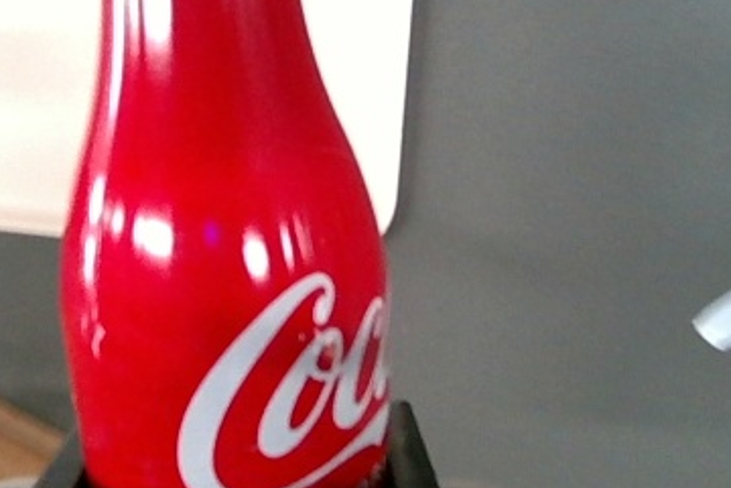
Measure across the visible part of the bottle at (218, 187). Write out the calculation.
Real size ≈ 4.0 cm
Edges: (76, 190), (362, 185)
Size in pixels = √((362 − 76)² + (190 − 185)²) = 286 px
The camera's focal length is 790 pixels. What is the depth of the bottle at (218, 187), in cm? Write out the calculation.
Distance = focal length × real size ÷ size in pixels = 790 × 4.0 ÷ 286 = 11.0 cm
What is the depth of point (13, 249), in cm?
37.3
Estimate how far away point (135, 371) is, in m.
0.105
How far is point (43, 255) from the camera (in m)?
0.372
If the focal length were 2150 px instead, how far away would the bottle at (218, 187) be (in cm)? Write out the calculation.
Distance = focal length × real size ÷ size in pixels = 2150 × 4.0 ÷ 286 = 30.1 cm
